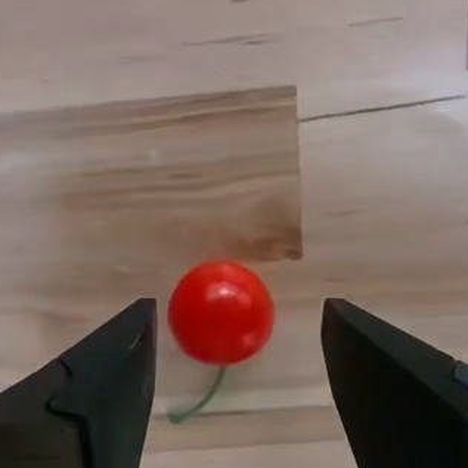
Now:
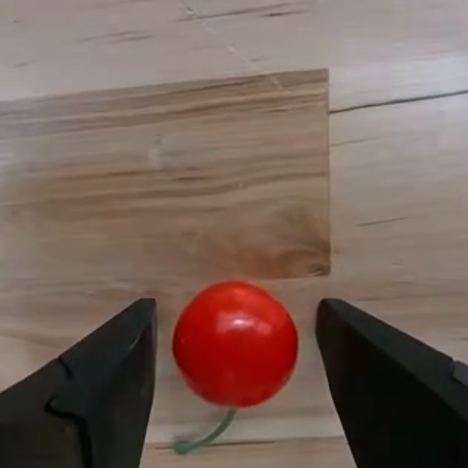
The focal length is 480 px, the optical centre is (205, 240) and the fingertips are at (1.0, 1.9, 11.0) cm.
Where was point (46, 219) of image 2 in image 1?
[61, 210]
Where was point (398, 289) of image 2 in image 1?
[360, 271]
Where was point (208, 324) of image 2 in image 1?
[198, 297]
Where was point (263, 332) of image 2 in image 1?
[244, 301]
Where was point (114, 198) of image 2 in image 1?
[118, 192]
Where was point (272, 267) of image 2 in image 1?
[252, 251]
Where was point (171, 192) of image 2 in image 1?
[166, 187]
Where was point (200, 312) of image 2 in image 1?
[190, 286]
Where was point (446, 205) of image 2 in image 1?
[397, 199]
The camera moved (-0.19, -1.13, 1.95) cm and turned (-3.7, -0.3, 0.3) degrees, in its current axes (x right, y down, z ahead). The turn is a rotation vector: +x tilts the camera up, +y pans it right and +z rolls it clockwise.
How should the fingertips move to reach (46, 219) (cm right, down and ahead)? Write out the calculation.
Match in image 1: (61, 210)
Lens distortion: small
With the camera's turn undone = (61, 210) rotated by (3.7, 0.3, -0.3) degrees = (63, 180)
Shift in y = 180 − 219 = -39 px
Pixels from centre = 180 − 240 = -60 px
Depth = (focal length × move down − pixels from centre × move ahead) / shift = (480 × (-1.13) − (-60) × 1.95) / (-39) = (-542.4 − (-117)) / (-39) = -425.4 / (-39) = 10.9 cm
Right of the camera = (x − centre x) × depth / focal length = (46 − 205) × 10.9 / 480 = -3.6 cm
Down from the camera = (y − centre y) × depth / focal length = (219 − 240) × 10.9 / 480 = -0.5 cm
Offset = (right, down, depth) − fingertips = (-3.6, -0.5, 10.9) − (1.0, 1.9, 11.0) = (-4.6, -2.4, -0.1) cm
Would the fingertips close on that exact spot? no
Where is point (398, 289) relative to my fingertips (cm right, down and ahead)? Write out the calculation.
Match in image 1: (360, 271)
Lens distortion: small
With the camera's turn undone = (360, 271) rotated by (3.7, 0.3, -0.3) degrees = (363, 239)
Shift in y = 239 − 289 = -50 px
Pixels from centre = 239 − 240 = -1 px
Depth = (focal length × move down − pixels from centre × move ahead) / shift = (480 × (-1.13) − (-1) × 1.95) / (-50) = (-542.4 − (-1.95)) / (-50) = -540.45 / (-50) = 10.8 cm
Right of the camera = (x − centre x) × depth / focal length = (398 − 205) × 10.8 / 480 = 4.3 cm
Down from the camera = (y − centre y) × depth / focal length = (289 − 240) × 10.8 / 480 = 1.1 cm
Offset = (right, down, depth) − fingertips = (4.3, 1.1, 10.8) − (1.0, 1.9, 11.0) = (3.3, -0.8, -0.2) cm
Would the fingertips close on that exact spot? maybe
